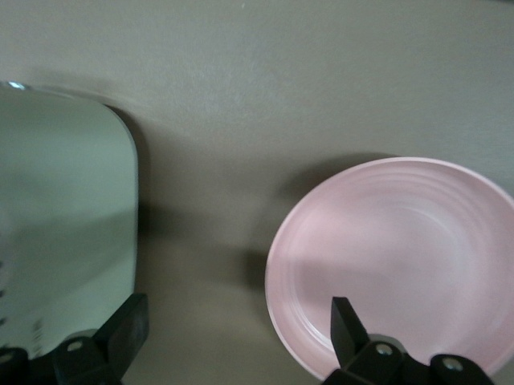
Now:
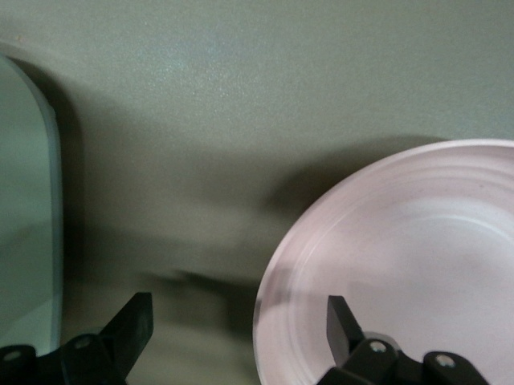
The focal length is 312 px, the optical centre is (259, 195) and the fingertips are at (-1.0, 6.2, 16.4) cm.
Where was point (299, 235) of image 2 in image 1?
[294, 220]
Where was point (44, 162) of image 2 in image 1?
[127, 173]
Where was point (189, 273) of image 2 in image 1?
[221, 243]
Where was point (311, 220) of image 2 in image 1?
[302, 210]
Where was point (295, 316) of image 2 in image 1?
[294, 273]
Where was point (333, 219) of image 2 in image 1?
[320, 210]
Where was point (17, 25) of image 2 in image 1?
[109, 84]
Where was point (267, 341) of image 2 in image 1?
[274, 292]
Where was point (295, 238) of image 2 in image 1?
[292, 222]
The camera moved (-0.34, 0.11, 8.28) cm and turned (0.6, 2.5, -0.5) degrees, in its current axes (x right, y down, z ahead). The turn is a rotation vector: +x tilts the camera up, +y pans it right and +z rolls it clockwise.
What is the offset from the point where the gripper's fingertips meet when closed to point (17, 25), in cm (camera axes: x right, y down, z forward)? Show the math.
In image 1: (109, 84)
Lens distortion: small
Corrected for the turn = (109, 84) rotated by (-0.6, -2.5, 0.5) degrees = (93, 84)
Disparity in x = 93 - 17 = 76 px
Pixels from centre = 93 - 259 = -166 px
Depth = (focal length * move right - pixels from centre * move ahead) / disparity = (312 * (-0.34) - (-166) * 8.28) / 76 = (-106.08 - (-1374.48)) / 76 = 1268.4 / 76 = 16.7 cm
Right of the camera = (x - centre x) * depth / focal length = (17 - 259) * 16.7 / 312 = -13.0 cm
Down from the camera = (y - centre y) * depth / focal length = (25 - 195) * 16.7 / 312 = -9.1 cm
Offset = (right, down, depth) - fingertips = (-13.0, -9.1, 16.7) - (-1.0, 6.2, 16.4) = (-12.0, -15.3, 0.3) cm
Is that point where the fingertips would close? no
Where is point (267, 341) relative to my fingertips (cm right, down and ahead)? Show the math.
In image 1: (274, 292)
Lens distortion: small
Corrected for the turn = (274, 292) rotated by (-0.6, -2.5, 0.5) degrees = (260, 296)
Disparity in y = 296 - 341 = -45 px
Pixels from centre = 296 - 195 = 101 px
Depth = (focal length * move down - pixels from centre * move ahead) / disparity = (312 * 0.11 - 101 * 8.28) / (-45) = (34.32 - 836.28) / (-45) = -801.96 / (-45) = 17.8 cm
Right of the camera = (x - centre x) * depth / focal length = (267 - 259) * 17.8 / 312 = 0.5 cm
Down from the camera = (y - centre y) * depth / focal length = (341 - 195) * 17.8 / 312 = 8.3 cm
Offset = (right, down, depth) - fingertips = (0.5, 8.3, 17.8) - (-1.0, 6.2, 16.4) = (1.5, 2.1, 1.4) cm
Is that point where the fingertips would close? no
